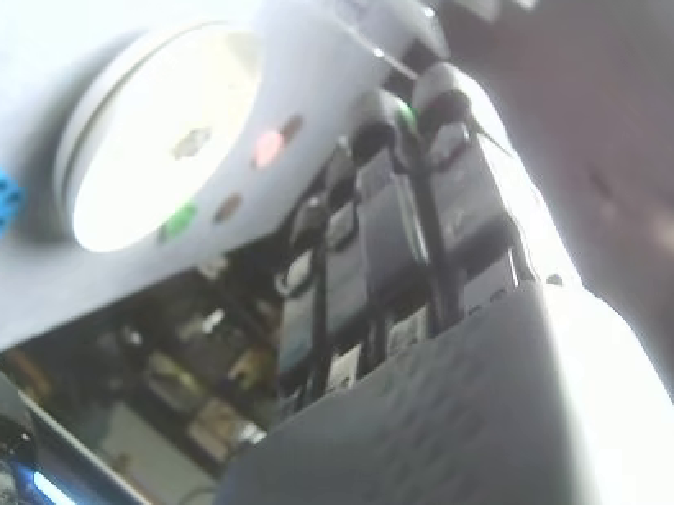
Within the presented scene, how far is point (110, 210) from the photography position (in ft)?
1.289

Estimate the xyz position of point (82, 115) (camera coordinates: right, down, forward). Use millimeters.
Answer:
(-147, -79, 314)

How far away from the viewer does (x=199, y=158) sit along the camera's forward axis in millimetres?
460

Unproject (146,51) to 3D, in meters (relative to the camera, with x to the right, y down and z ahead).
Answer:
(-0.117, -0.123, 0.337)

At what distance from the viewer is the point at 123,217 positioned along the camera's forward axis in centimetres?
41.3

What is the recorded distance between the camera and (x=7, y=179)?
30.4cm

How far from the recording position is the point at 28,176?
1.074 ft

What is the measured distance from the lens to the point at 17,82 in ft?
0.922

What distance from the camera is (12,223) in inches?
13.33

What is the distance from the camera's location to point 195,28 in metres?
0.363

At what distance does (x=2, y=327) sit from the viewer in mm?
404

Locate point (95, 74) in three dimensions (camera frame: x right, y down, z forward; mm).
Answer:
(-145, -107, 328)
